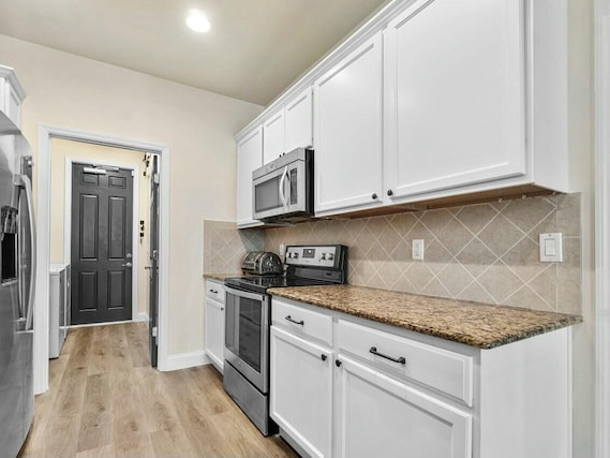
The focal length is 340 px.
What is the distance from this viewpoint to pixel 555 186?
125cm

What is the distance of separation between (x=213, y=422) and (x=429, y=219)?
1806 millimetres

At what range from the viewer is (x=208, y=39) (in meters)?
2.51

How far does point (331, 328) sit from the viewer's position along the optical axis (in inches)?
60.1

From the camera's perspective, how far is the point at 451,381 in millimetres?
1015

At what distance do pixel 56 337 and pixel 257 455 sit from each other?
2.58m

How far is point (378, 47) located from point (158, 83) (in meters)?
2.23

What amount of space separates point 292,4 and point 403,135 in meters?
1.23

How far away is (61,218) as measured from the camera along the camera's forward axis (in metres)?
4.46

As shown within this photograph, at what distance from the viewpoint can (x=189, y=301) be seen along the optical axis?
3.19 m

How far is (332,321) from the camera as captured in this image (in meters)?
1.53

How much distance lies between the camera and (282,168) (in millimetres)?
2412

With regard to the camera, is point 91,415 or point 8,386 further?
point 91,415

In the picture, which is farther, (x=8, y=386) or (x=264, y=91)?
(x=264, y=91)

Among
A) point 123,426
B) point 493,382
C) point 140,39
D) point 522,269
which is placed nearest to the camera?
point 493,382

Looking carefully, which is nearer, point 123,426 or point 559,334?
point 559,334

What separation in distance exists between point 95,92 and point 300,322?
8.48 ft

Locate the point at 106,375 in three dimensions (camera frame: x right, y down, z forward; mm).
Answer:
(-1680, 1244, 2902)

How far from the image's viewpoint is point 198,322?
10.6 feet

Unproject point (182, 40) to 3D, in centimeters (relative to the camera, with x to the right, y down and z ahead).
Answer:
(-90, -139, 252)

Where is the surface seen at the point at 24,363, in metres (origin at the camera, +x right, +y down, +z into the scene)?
(-1.50, 0.72, 1.83)

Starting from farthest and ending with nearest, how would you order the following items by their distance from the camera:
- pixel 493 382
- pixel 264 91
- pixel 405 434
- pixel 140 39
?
pixel 264 91
pixel 140 39
pixel 405 434
pixel 493 382

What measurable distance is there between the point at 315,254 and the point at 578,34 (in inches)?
71.7
